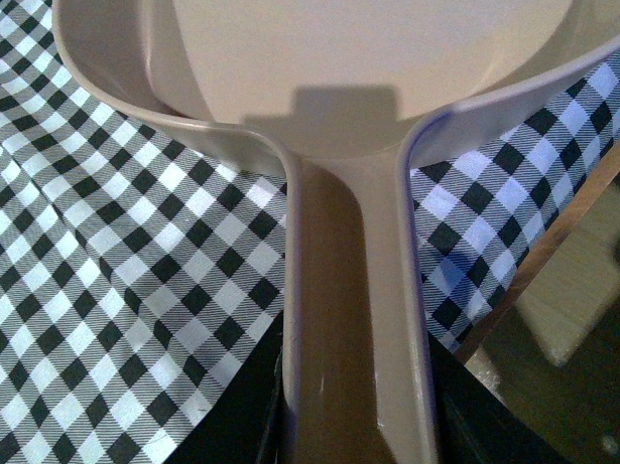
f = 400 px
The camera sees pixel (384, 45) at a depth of 6.9 inches.
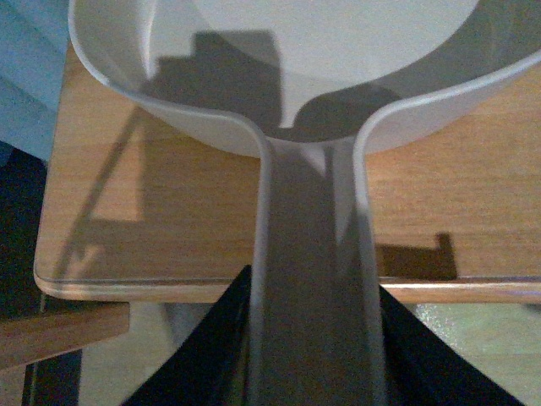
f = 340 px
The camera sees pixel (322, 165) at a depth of 4.1 inches.
